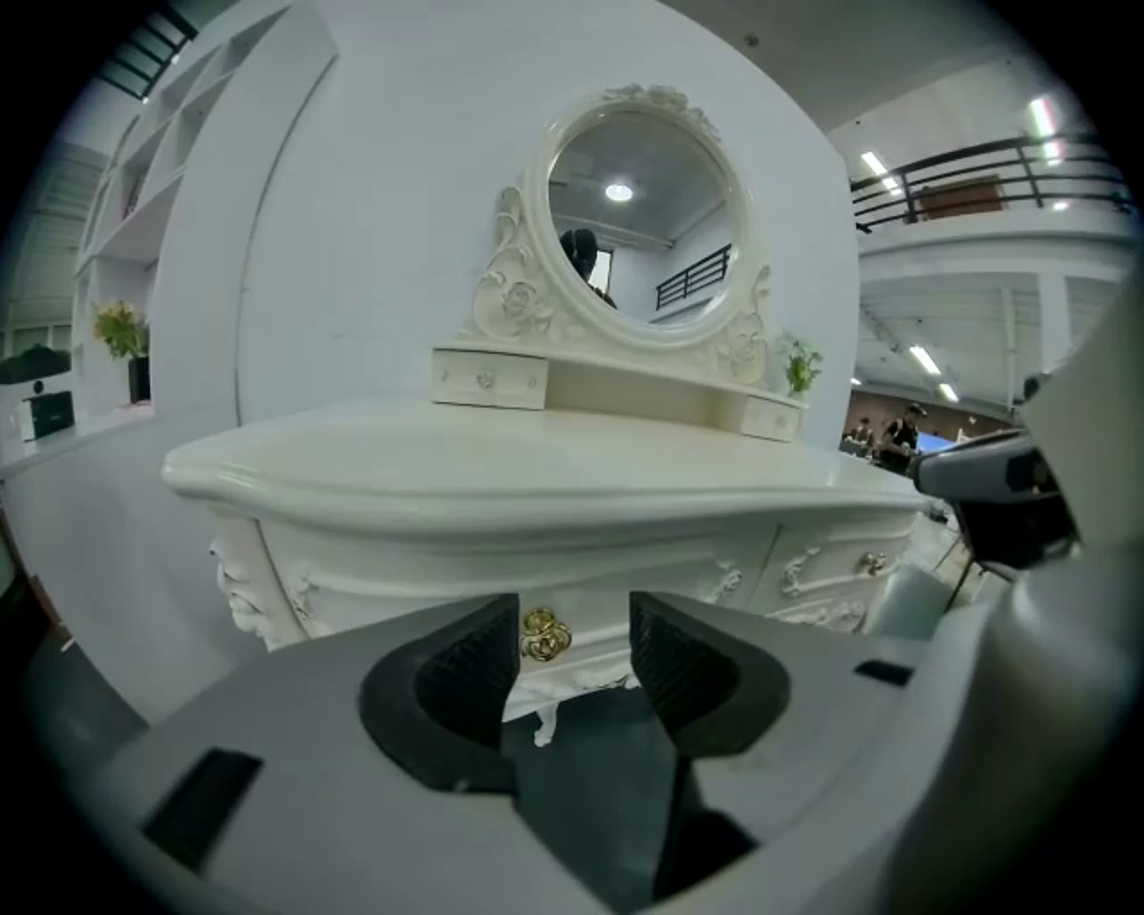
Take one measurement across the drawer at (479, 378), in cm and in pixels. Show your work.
True size: about 17.0 cm
Edges: (433, 375), (546, 383)
Apparent size = sqrt((546 - 433)^2 + (383 - 375)^2) = 113 px
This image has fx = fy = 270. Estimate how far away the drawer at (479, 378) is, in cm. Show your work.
Depth = focal length * true size / apparent size = 270 * 17.0 / 113 = 40.6 cm
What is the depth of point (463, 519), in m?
0.105
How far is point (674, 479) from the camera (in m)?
0.159
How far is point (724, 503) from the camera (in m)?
0.144
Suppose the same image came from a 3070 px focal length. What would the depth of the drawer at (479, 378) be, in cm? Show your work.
Depth = focal length * true size / apparent size = 3070 * 17.0 / 113 = 461.9 cm
